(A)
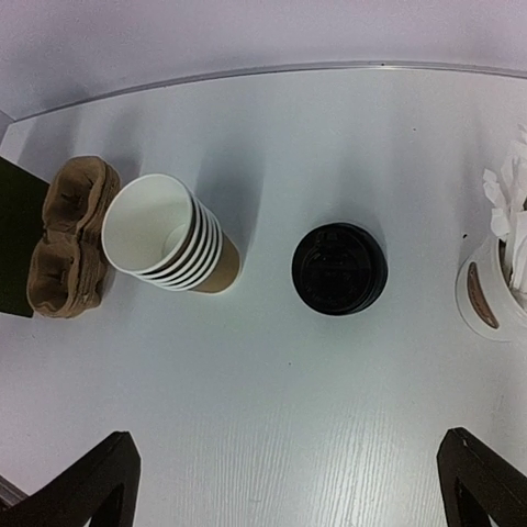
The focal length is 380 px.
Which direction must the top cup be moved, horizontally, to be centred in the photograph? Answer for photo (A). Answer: right
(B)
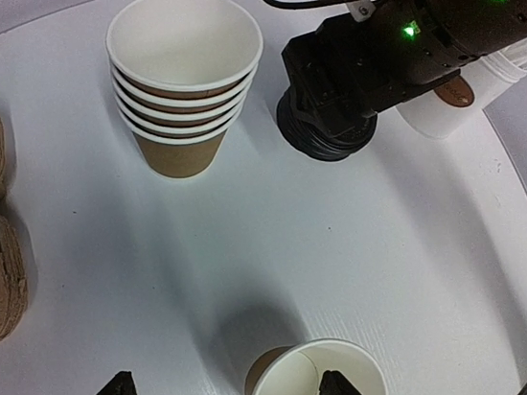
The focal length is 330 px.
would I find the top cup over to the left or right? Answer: left
